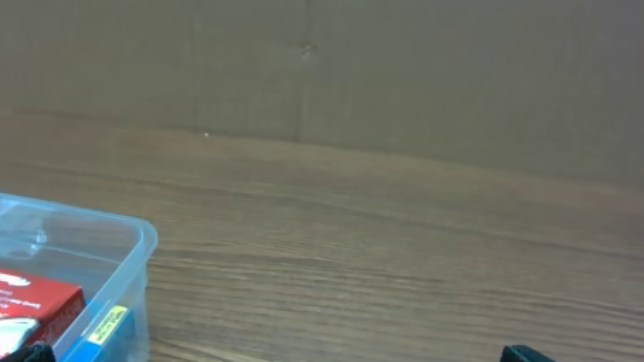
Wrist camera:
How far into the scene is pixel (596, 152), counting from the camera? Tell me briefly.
From the lens, pixel (596, 152) is about 0.60 meters away.
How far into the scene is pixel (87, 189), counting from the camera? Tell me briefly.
From the lens, pixel (87, 189) is about 0.48 meters away.
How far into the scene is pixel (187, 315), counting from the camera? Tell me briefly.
From the lens, pixel (187, 315) is about 0.33 meters away.
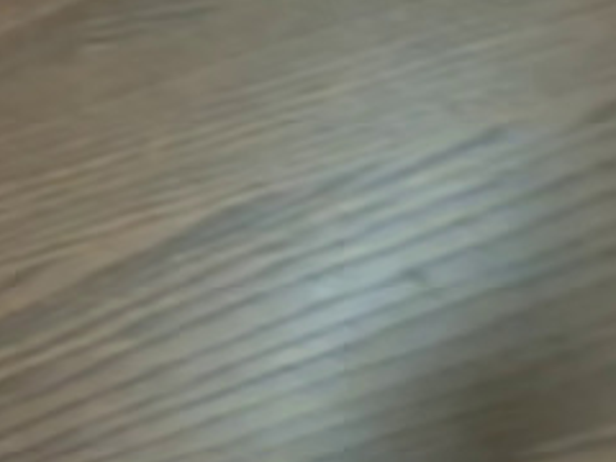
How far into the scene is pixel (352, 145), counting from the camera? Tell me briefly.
From the lens, pixel (352, 145) is about 0.33 meters away.
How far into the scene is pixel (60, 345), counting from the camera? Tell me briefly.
From the lens, pixel (60, 345) is about 0.34 meters away.
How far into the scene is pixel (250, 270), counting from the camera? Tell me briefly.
From the lens, pixel (250, 270) is about 0.33 meters away.
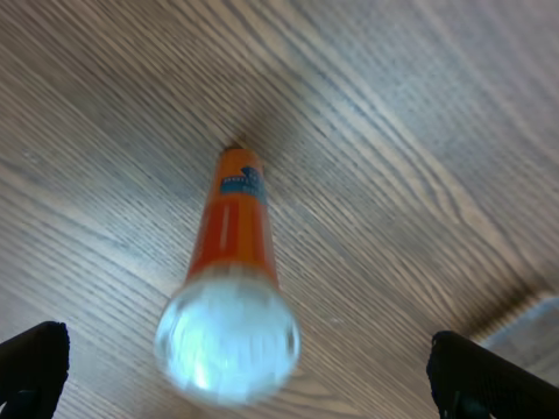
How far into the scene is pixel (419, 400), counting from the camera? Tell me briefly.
From the lens, pixel (419, 400) is about 0.29 meters away.
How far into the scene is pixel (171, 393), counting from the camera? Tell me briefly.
From the lens, pixel (171, 393) is about 0.27 meters away.
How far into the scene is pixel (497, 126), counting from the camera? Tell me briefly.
From the lens, pixel (497, 126) is about 0.21 meters away.
